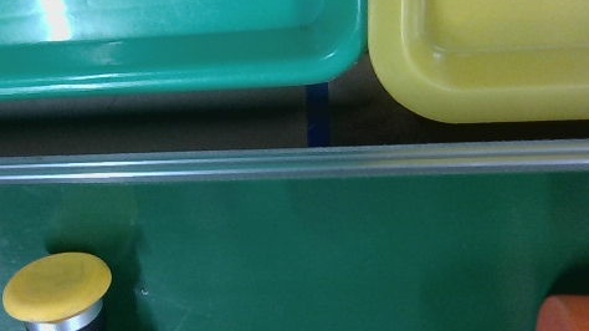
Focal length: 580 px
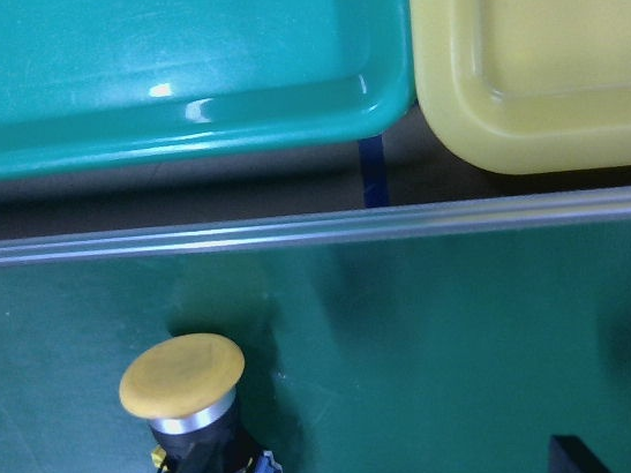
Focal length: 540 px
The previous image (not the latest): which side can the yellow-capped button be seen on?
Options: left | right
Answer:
left
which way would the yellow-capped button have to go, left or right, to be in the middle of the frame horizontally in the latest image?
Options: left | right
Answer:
right
